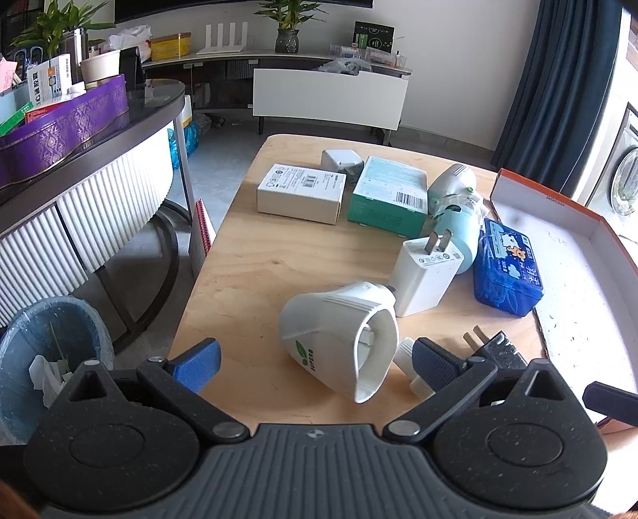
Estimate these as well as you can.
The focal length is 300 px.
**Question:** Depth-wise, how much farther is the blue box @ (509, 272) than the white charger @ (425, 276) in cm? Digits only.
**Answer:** 2.8

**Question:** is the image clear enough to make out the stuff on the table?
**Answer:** Yes, it's evenly lit and the tabletop items are reasonably sharp.

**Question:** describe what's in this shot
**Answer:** A black gripper faces a wooden table holding small boxes, plugs and a white cup-like plastic item, with a living room behind it.

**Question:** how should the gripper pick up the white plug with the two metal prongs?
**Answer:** Grip the plastic body, avoid the prongs.

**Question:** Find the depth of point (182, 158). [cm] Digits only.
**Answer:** 65.7

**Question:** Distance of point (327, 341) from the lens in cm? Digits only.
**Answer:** 13.2

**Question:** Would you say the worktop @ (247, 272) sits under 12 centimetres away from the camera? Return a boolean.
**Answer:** false

